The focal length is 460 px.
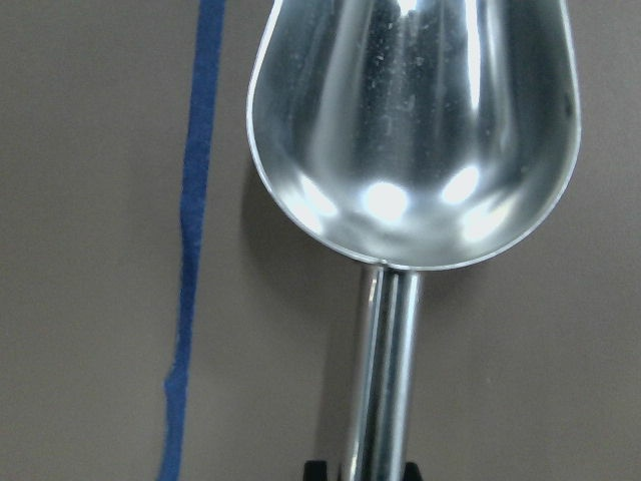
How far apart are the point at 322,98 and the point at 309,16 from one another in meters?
0.027

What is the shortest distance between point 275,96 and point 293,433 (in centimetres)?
12.8

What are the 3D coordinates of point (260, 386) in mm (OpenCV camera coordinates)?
(-24, 59, 184)

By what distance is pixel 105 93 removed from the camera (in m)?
0.181

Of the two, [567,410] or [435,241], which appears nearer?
[435,241]

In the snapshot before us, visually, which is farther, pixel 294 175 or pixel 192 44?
pixel 192 44

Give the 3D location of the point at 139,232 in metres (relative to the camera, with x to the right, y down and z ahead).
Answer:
(-0.072, -0.002, 0.182)

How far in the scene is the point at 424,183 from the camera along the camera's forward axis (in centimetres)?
16.0

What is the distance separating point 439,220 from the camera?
0.508 feet

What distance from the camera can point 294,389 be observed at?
0.184 metres

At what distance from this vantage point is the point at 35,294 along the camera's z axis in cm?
18.3

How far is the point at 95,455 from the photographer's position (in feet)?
0.606

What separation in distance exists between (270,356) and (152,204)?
0.248 feet

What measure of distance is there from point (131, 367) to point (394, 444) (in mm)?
107

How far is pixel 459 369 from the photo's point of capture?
184 mm

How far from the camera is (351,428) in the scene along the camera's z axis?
0.146 m

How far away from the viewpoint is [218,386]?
0.603ft

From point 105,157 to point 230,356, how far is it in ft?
0.302

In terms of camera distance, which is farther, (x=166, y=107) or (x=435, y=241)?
(x=166, y=107)

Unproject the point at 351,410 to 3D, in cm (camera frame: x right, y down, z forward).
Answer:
(0.9, 5.4, 14.7)

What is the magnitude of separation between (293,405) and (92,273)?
0.313ft
